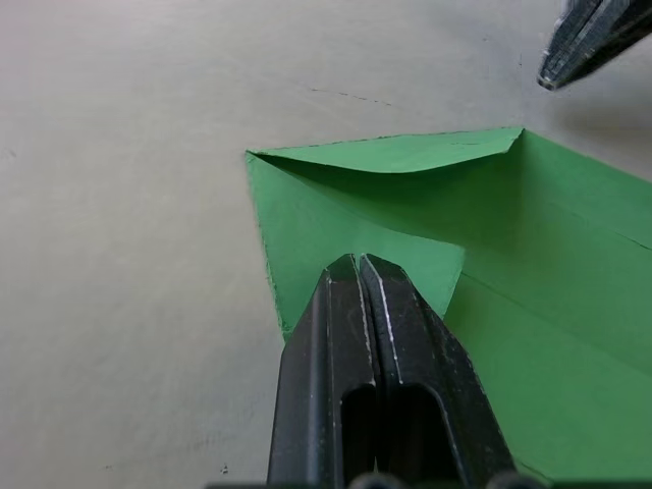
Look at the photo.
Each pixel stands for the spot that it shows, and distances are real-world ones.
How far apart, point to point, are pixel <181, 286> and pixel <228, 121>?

About 0.056 metres

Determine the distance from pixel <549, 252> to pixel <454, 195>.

About 0.031 metres

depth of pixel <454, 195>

About 0.122 metres

